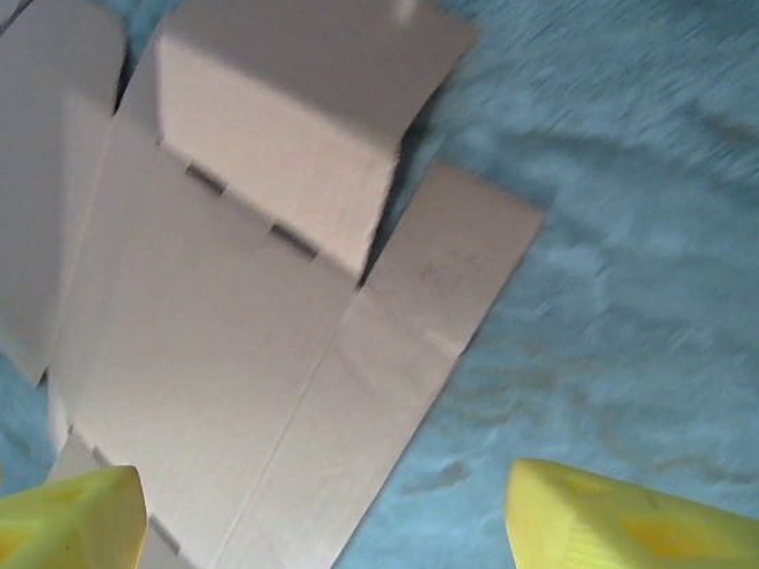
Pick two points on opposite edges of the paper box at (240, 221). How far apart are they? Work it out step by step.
Actual span ≈ 19.2 cm
Endpoints: (169, 16), (350, 536)
Span in pixels = √((350 - 169)² + (536 - 16)²) = 551 px
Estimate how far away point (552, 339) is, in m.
0.136
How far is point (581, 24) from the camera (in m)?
0.127
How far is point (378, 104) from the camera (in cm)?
15.4
